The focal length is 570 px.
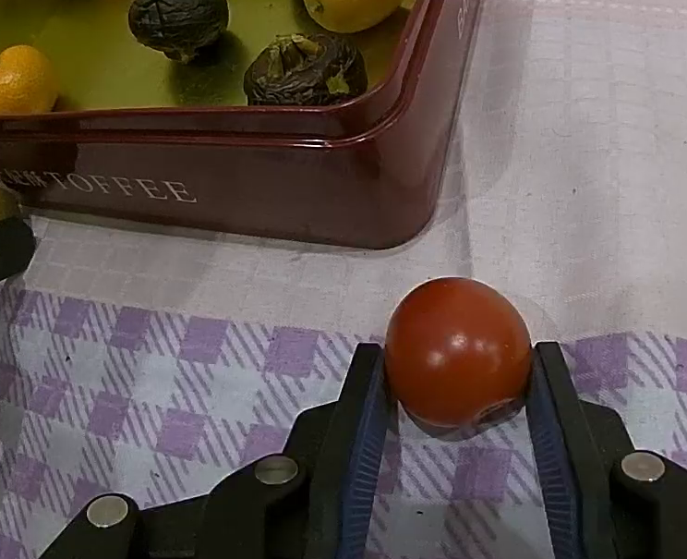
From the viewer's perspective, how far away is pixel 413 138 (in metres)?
0.124

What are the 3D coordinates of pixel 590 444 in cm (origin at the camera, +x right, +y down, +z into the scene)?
(3.9, 2.8, 8.3)

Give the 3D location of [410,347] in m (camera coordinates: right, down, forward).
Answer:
(0.013, 0.014, 0.112)

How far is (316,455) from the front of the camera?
0.298ft

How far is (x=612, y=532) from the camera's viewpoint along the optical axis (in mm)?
68

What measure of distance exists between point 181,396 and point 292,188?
0.206ft

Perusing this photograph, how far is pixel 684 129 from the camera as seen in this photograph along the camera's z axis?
5.61 inches

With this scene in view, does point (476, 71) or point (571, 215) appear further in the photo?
point (476, 71)

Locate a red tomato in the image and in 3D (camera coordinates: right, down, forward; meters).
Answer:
[457,362], at (0.022, 0.016, 0.107)

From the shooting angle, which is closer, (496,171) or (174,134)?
(174,134)

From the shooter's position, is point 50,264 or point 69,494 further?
point 50,264

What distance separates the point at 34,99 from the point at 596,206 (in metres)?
0.214

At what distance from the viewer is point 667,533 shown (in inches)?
2.40

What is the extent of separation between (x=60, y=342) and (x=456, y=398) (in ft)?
0.414

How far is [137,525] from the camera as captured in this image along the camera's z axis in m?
0.077

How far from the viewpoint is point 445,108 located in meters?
0.148

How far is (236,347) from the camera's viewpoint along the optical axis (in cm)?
14.9

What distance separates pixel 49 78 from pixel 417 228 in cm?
17.2
